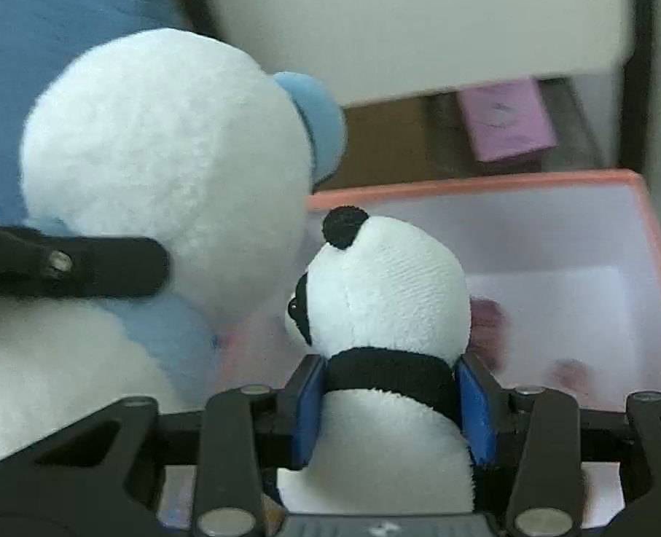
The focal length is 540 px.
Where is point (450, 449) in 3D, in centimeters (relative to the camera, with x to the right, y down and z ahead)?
(2.5, 3.9, 11.1)

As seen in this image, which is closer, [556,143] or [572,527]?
[572,527]

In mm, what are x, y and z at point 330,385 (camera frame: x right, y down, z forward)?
(0, 27, 122)

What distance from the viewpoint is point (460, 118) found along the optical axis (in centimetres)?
97.6

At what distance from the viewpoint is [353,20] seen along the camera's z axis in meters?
0.35

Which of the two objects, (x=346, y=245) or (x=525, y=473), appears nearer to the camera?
(x=525, y=473)

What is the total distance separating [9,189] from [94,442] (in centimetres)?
46.7

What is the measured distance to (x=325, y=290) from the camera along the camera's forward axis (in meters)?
0.14

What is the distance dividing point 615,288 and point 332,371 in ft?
1.22

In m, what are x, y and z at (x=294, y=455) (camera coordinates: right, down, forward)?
(-0.007, 0.033, 0.094)

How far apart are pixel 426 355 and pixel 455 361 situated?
10mm

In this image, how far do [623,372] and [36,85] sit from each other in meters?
0.51

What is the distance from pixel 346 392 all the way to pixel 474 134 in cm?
91.2

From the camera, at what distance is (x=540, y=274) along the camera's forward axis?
0.44 metres

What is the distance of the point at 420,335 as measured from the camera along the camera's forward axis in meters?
0.13

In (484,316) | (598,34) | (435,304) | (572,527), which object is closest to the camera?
(572,527)

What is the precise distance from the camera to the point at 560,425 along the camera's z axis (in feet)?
0.26

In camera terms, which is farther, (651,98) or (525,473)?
(651,98)

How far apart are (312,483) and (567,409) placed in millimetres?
57

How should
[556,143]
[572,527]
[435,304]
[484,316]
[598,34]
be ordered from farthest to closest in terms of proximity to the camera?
[556,143], [484,316], [598,34], [435,304], [572,527]

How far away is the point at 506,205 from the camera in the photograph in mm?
399

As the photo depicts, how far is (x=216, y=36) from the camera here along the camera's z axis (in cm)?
35.4

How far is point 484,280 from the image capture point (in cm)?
45.6
